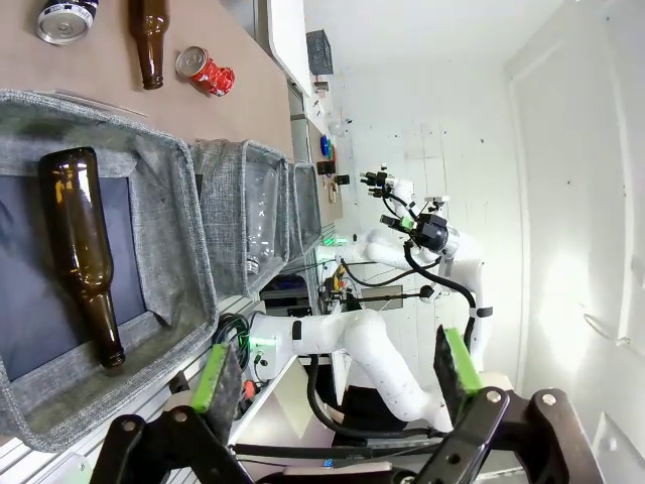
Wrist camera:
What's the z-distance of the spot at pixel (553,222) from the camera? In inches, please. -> Depth: 112.1 in.
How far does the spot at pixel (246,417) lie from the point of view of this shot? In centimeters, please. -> Looks like 85.3 cm.
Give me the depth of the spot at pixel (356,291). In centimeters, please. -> The depth is 322.2 cm.
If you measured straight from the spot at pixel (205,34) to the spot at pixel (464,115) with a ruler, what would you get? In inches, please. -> Just about 143.2 in.
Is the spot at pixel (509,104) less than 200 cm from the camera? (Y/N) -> N
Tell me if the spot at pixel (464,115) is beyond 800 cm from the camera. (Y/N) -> N
